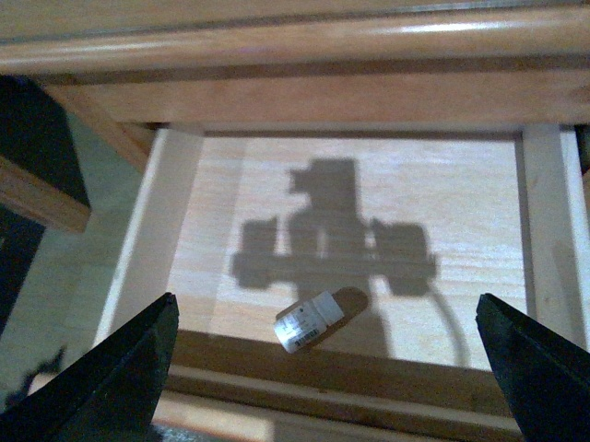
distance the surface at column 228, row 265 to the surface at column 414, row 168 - 20.0 cm.
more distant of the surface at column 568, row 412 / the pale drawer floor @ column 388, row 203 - The pale drawer floor @ column 388, row 203.
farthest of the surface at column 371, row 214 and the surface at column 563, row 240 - The surface at column 371, row 214.
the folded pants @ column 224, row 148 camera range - Not visible.
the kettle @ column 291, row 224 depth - No kettle in view.
